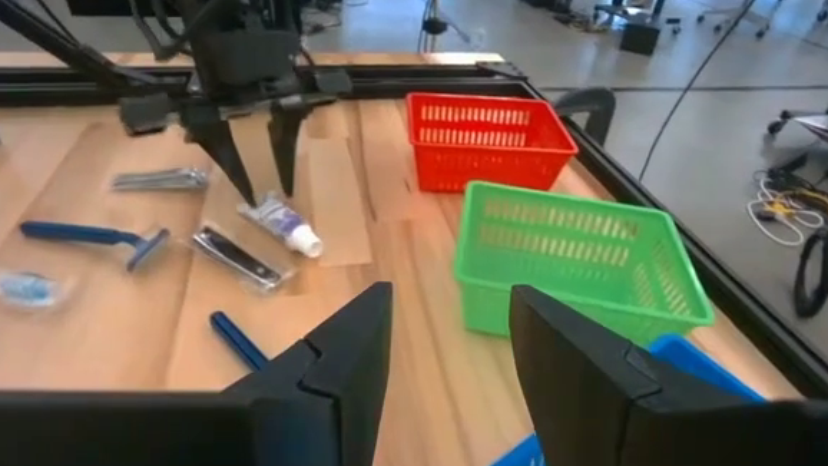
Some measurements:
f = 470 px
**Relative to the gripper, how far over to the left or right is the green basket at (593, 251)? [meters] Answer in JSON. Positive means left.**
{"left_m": -0.130}

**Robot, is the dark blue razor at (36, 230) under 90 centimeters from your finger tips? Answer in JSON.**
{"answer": true}

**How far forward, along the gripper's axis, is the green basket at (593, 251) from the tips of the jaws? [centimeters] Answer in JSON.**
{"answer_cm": 24.5}

